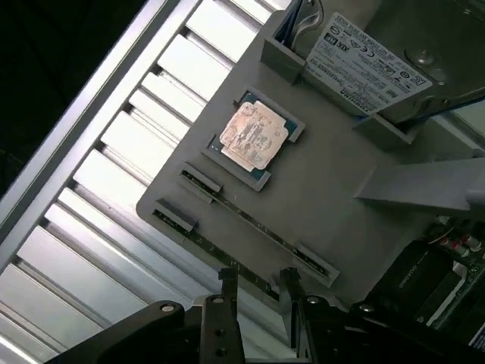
[request] In top-left-origin pixel coordinates, is the y of the bare processor chip located at <255, 136> minus the y of the silver hard drive negative or positive?
[reply] Positive.
[request] Suppose a light puff of air blows the bare processor chip located at <255, 136> slightly toward the camera's right. Do the bare processor chip located at <255, 136> and the silver hard drive end up closer together or further apart?
[reply] Closer together.
[request] Leaving out the nearer of the silver hard drive and the bare processor chip located at <255, 136> to the camera, is the bare processor chip located at <255, 136> the one left?
[reply] Yes.
[request] To touch the bare processor chip located at <255, 136>, would the camera have to travel farther than the silver hard drive is from it?
[reply] Yes.
[request] Turned upside down by a half turn, would the image show the silver hard drive in its right half?
[reply] No.
[request] After applying np.flipud to the image, which would appear higher, the silver hard drive or the bare processor chip located at <255, 136>?
[reply] The bare processor chip.
